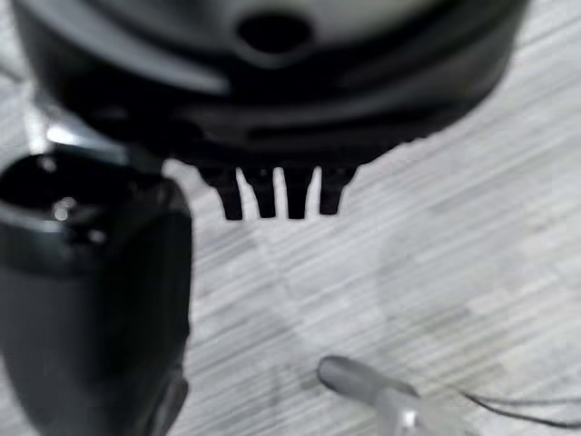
Is the point at (x=473, y=381) farther from the camera than the point at (x=111, y=356)? Yes or no?
yes
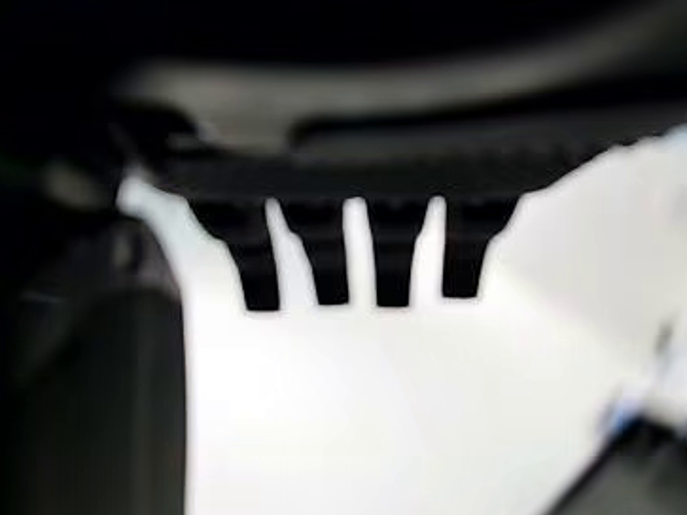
Is the point at (x=52, y=326) farther from the camera than the point at (x=324, y=216)? Yes or no?
no
